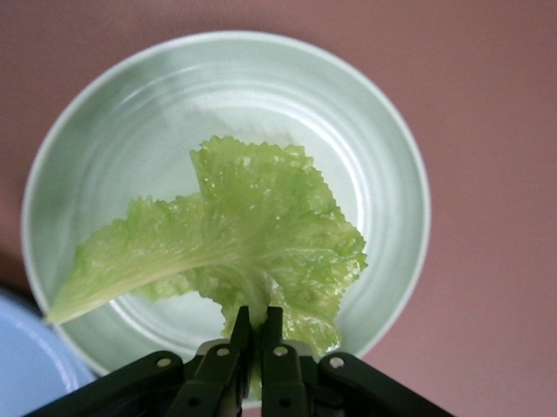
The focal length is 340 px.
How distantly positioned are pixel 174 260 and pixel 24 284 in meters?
0.090

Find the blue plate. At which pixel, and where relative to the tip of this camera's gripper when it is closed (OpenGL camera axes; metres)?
(22, 365), offset (-0.128, -0.020, -0.015)

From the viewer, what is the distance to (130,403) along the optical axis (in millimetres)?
97

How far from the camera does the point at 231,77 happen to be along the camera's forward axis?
0.513ft

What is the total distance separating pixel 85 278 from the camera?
0.152m

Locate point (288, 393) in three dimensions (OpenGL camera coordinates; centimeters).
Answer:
(0.2, -4.9, -9.1)

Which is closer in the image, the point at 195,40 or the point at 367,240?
the point at 195,40

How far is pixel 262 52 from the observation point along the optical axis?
0.478 ft

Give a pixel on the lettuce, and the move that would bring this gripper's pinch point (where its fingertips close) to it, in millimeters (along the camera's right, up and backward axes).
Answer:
[252, 234], offset (-3, 51, 3)

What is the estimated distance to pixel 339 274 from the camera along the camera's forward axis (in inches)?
6.81

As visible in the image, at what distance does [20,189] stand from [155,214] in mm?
68

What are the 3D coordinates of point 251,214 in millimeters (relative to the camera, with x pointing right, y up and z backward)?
(-14, -1, -163)

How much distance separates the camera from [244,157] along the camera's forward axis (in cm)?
16.7

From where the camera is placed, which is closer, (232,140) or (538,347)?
(232,140)

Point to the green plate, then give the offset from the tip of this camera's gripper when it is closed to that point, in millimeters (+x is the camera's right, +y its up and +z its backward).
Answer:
(383, 147), offset (64, 96, -12)

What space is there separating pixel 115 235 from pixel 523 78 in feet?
0.803

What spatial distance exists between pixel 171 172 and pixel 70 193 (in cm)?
4.5

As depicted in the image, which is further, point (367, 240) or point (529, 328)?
point (529, 328)

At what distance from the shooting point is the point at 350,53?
0.176m

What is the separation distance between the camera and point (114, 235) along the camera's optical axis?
0.515 feet
